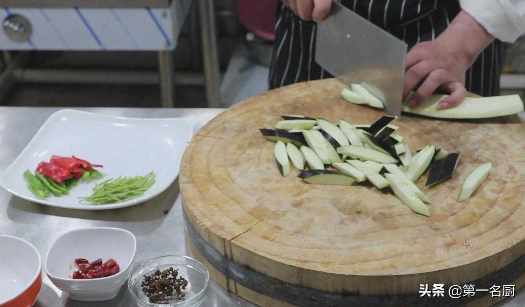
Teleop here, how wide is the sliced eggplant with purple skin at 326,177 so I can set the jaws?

0.017 m

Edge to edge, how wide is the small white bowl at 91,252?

0.106 m

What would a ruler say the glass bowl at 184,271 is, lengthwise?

0.091 m

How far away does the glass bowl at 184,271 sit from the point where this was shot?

1.082 m

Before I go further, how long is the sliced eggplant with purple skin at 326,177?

0.068 m

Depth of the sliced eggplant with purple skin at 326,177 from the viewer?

1.151 m

